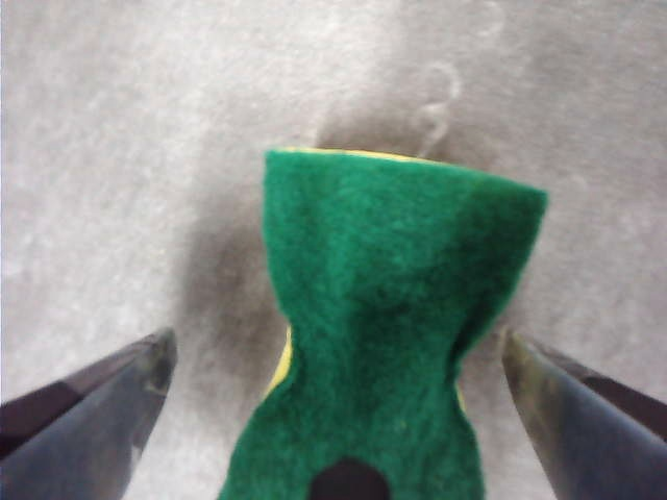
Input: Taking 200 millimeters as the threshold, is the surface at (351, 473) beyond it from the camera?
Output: no
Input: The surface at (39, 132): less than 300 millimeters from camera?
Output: yes
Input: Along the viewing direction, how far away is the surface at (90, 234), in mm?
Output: 145 millimeters
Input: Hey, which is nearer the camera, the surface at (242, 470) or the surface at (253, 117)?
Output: the surface at (242, 470)
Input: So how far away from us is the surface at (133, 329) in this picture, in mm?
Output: 144 millimeters
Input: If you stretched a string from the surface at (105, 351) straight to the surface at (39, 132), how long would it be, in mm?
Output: 71 millimeters
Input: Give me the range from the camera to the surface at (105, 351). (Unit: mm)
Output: 144 millimeters
